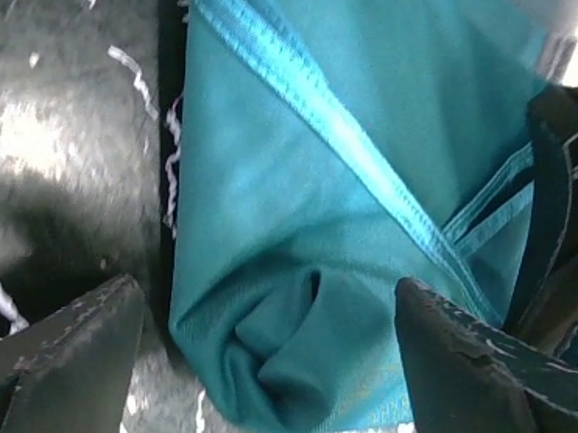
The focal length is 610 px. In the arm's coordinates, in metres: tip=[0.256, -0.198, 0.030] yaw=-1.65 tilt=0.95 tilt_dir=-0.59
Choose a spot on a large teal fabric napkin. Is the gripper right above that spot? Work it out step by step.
Large teal fabric napkin: pixel (357, 156)
Going straight down, the gripper lands at: (235, 284)
Gap right in the image: about 0.036 m
Gap up in the image: about 0.034 m
Image right, in the arm's axes = (cos(yaw), sin(yaw)) = (cos(-1.65), sin(-1.65)) = (-0.079, -0.997)
Image up, in the arm's axes = (-sin(yaw), cos(yaw)) = (0.997, -0.079)
Move = gap right * image right + gap up * image up = 0.036 * (-0.079, -0.997) + 0.034 * (0.997, -0.079) = (0.031, -0.039) m
Target = tip + move = (0.256, -0.198) + (0.031, -0.039) = (0.287, -0.237) m
Length of the move = sqrt(0.031^2 + (-0.039)^2) = 0.050 m
Lined up (within 0.02 m)? 0.050 >= 0.02, so no
